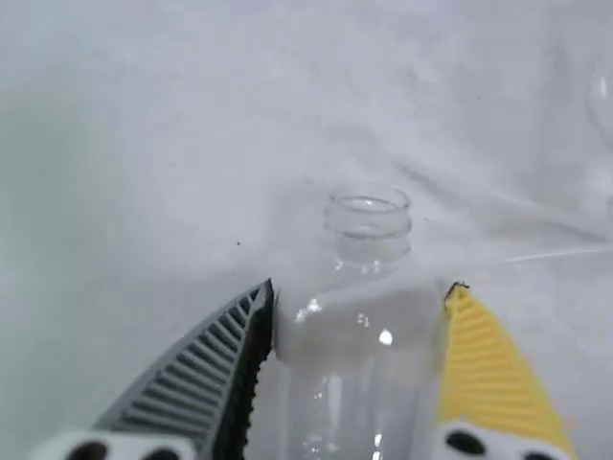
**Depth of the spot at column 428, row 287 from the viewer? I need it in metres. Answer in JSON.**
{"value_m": 0.121}

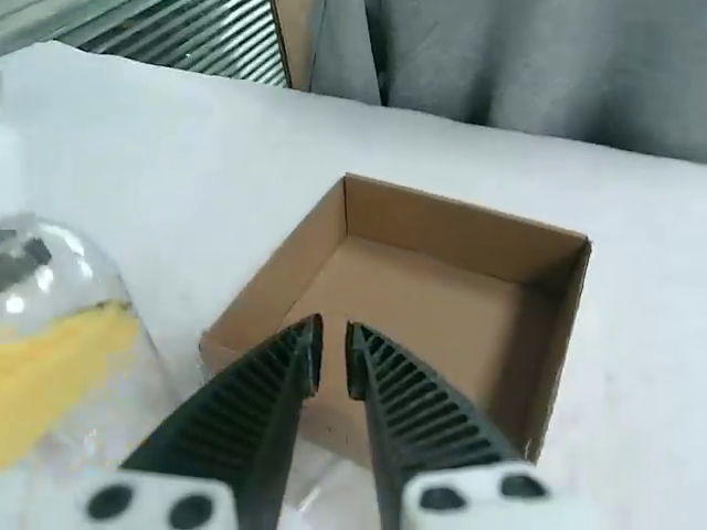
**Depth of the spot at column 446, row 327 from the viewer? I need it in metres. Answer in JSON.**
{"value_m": 0.301}

